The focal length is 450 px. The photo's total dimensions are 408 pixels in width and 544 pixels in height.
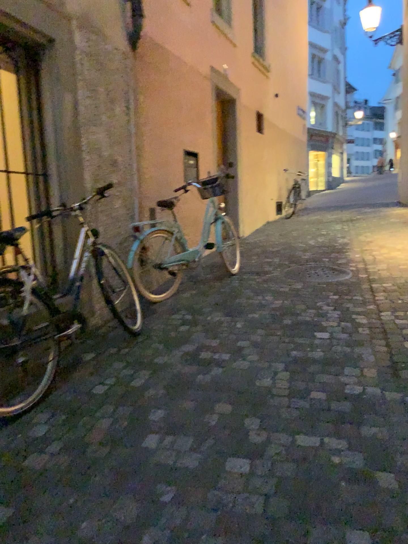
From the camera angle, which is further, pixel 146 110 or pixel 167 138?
pixel 167 138

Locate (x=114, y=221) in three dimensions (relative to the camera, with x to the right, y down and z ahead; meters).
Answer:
(-0.73, -0.37, 3.74)

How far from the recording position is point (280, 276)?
4.60m

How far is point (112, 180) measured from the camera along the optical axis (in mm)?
3701

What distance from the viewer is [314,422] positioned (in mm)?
2076

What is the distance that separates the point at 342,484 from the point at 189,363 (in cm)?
125

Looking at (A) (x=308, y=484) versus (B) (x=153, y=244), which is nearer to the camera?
(A) (x=308, y=484)

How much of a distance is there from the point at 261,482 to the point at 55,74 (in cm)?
277

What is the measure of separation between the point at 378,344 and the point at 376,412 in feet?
2.70

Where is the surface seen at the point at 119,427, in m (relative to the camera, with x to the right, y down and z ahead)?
(-0.40, 0.77, 2.15)

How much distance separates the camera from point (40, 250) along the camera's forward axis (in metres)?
3.09

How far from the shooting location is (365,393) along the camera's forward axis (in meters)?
2.28

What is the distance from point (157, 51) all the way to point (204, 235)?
1884 millimetres

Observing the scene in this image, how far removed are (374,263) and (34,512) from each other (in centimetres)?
416

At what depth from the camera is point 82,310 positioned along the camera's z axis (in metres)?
3.33

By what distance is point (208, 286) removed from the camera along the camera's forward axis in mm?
4383

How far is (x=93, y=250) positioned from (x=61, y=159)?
2.19 feet

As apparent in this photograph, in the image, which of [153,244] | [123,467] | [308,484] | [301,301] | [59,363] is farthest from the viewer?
[153,244]

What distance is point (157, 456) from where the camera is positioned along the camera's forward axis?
1.91m

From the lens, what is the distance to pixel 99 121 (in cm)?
352

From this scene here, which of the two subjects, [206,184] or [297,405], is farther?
[206,184]

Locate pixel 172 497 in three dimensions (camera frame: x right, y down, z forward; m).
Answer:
(-0.12, 0.86, 1.68)

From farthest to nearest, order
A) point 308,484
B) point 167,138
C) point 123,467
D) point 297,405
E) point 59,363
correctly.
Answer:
point 167,138 > point 59,363 > point 297,405 > point 123,467 > point 308,484
